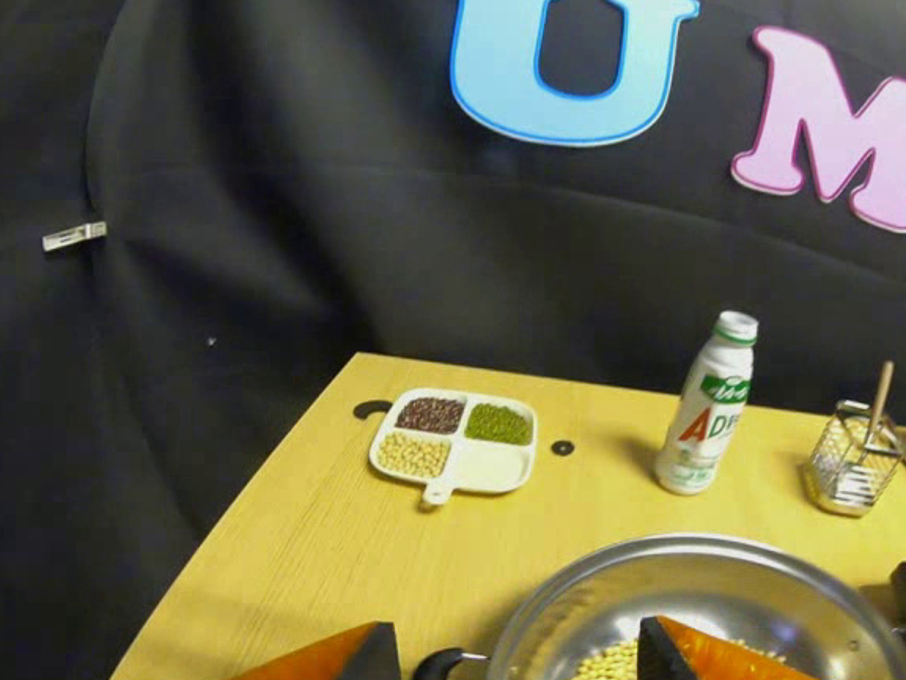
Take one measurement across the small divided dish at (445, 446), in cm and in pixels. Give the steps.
Actual size ≈ 15.8 cm
Edges: (374, 436), (532, 462)
Size in pixels = √((532 − 374)² + (462 − 436)²) = 160 px
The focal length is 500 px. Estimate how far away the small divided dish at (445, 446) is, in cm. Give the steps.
Distance = focal length × actual size ÷ size in pixels = 500 × 15.8 ÷ 160 = 49.4 cm
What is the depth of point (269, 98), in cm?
47.4
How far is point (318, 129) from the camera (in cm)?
50.8
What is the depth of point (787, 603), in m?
0.301
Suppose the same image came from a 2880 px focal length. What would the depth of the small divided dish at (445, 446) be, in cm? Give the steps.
Distance = focal length × actual size ÷ size in pixels = 2880 × 15.8 ÷ 160 = 284.4 cm
